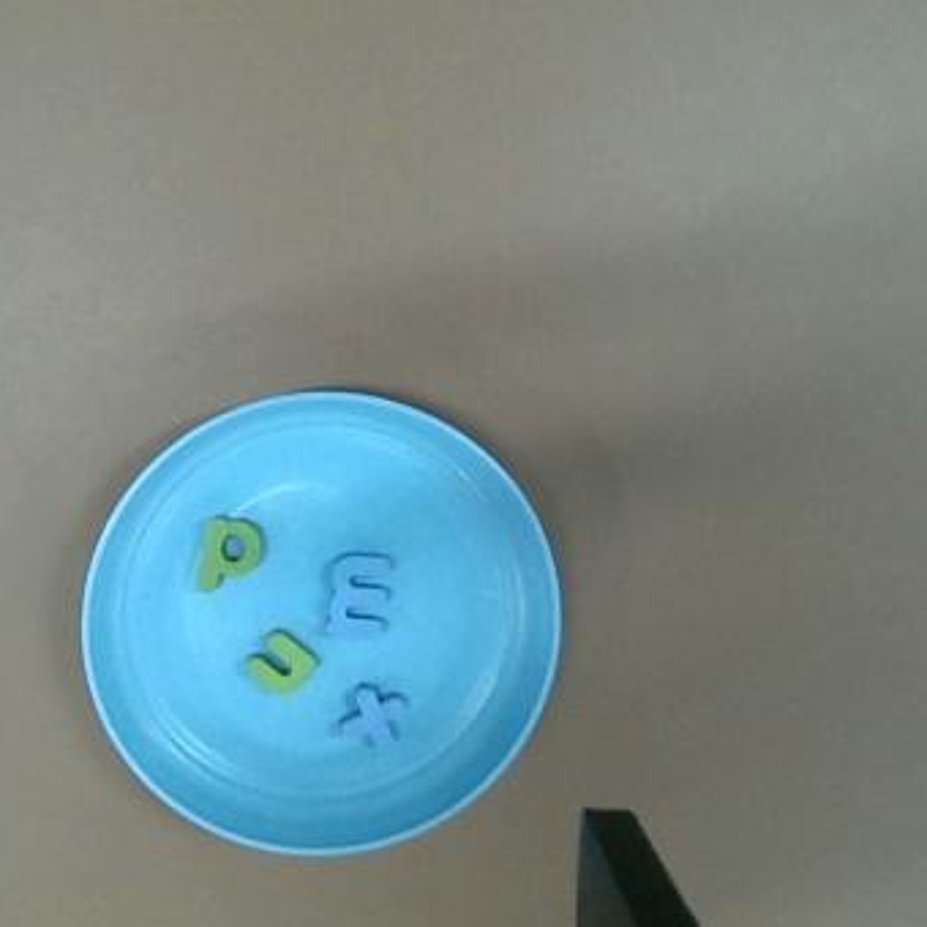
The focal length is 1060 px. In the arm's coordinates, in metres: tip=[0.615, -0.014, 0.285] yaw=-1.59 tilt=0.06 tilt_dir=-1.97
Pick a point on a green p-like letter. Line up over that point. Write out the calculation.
Green p-like letter: at (230, 538)
Spot straight below the gripper: (269, 539)
Gap right in the image ≈ -0.017 m
Gap up in the image ≈ 0.002 m
Image right, in the arm's axes = (cos(yaw), sin(yaw)) = (cos(-1.59), sin(-1.59)) = (-0.019, -1.000)
Image up, in the arm's axes = (-sin(yaw), cos(yaw)) = (1.000, -0.019)
Move = gap right × image right + gap up × image up = -0.017 × (-0.019, -1.000) + 0.002 × (1.000, -0.019) = (0.002, 0.017) m
Target = tip + move = (0.615, -0.014) + (0.002, 0.017) = (0.617, 0.003) m
Length of the move = √(0.002² + 0.017²) = 0.017 m
Already lined up (within 0.02 m)? 0.017 < 0.02, so yes
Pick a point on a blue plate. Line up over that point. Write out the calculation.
Blue plate: at (320, 601)
Spot straight below the gripper: (269, 539)
Gap right in the image ≈ 0.022 m
Gap up in the image ≈ -0.028 m
Image right, in the arm's axes = (cos(yaw), sin(yaw)) = (cos(-1.59), sin(-1.59)) = (-0.019, -1.000)
Image up, in the arm's axes = (-sin(yaw), cos(yaw)) = (1.000, -0.019)
Move = gap right × image right + gap up × image up = 0.022 × (-0.019, -1.000) + (-0.028) × (1.000, -0.019) = (-0.028, -0.021) m
Target = tip + move = (0.615, -0.014) + (-0.028, -0.021) = (0.587, -0.035) m
Length of the move = √((-0.028)² + (-0.021)²) = 0.035 m
Already lined up (within 0.02 m)? 0.035 ≥ 0.02, so no
